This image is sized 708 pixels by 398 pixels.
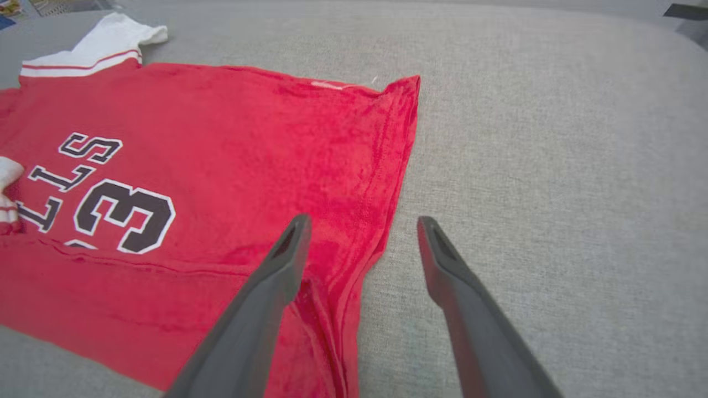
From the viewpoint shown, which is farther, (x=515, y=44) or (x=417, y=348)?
(x=515, y=44)

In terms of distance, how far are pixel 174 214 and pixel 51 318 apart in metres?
0.110

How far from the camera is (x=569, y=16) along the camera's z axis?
10.76 inches

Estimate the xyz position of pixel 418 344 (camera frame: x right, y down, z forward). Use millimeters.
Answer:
(36, 80, 147)

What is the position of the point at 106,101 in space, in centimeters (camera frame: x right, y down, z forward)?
(-23.6, -9.3, 25.0)

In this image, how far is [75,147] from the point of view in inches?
8.95

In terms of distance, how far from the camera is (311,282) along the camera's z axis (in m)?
0.154

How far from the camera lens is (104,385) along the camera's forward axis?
6.16 inches

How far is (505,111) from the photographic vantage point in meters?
0.208

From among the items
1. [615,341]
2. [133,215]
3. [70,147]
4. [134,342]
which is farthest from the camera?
[70,147]

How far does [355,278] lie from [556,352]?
113 millimetres

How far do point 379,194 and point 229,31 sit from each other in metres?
0.262

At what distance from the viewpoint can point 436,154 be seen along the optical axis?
0.193 metres

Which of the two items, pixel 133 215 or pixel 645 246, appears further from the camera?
pixel 133 215

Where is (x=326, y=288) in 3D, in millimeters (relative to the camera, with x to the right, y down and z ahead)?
(-15, 52, 156)

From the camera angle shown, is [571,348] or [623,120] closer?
[571,348]

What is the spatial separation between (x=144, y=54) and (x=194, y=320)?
291 millimetres

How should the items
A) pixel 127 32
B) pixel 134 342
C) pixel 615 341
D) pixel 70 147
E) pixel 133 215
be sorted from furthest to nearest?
pixel 127 32 > pixel 70 147 > pixel 133 215 > pixel 134 342 > pixel 615 341

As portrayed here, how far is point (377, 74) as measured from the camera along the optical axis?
0.236m

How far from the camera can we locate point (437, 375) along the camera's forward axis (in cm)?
14.0

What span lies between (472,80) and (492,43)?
62 millimetres

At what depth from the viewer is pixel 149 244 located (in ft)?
0.584

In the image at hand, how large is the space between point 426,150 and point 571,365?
0.149m
